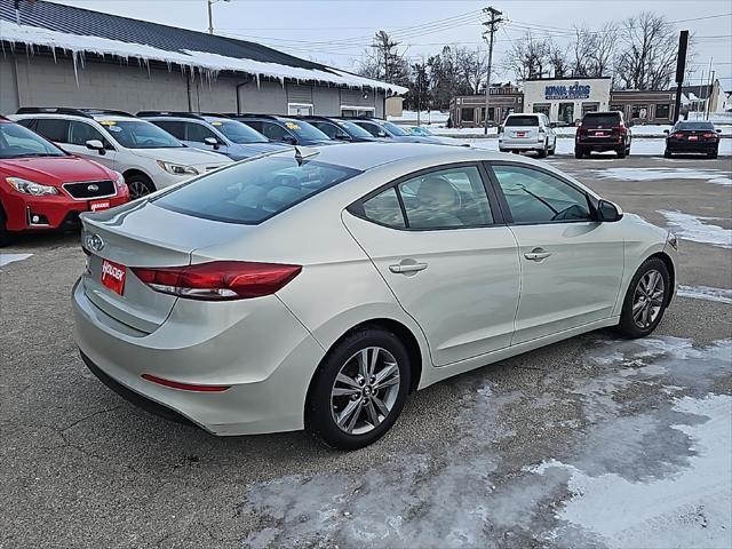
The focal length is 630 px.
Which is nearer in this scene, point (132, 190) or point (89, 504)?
point (89, 504)

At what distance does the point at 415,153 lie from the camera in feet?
11.9

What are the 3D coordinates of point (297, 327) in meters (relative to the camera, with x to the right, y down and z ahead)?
(-0.29, 0.23, 2.72)

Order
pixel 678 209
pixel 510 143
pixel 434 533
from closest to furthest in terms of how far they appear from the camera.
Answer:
pixel 434 533 < pixel 678 209 < pixel 510 143

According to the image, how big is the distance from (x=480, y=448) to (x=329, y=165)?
1701 millimetres

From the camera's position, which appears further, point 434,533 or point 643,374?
point 643,374

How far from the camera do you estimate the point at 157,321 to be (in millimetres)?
2699

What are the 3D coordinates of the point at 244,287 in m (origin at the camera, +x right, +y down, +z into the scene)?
(-0.50, 0.05, 2.61)

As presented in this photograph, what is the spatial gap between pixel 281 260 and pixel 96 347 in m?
1.05

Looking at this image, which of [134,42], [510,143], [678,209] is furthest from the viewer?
[510,143]

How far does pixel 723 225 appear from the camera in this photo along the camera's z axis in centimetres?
983

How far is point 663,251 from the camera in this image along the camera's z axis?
475 centimetres

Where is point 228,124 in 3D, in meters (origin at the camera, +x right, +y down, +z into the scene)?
(-2.89, -3.16, 13.31)

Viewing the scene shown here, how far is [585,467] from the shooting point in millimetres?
3027

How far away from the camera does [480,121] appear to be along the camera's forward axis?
226 feet

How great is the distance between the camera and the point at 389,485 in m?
2.86

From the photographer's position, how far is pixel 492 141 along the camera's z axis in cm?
3959

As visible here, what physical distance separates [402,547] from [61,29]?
18.7 metres

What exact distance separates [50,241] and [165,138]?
125 inches

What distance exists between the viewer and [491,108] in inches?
2712

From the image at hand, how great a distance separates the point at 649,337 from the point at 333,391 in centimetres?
296

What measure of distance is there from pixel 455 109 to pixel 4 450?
67633 millimetres

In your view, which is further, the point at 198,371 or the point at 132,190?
the point at 132,190
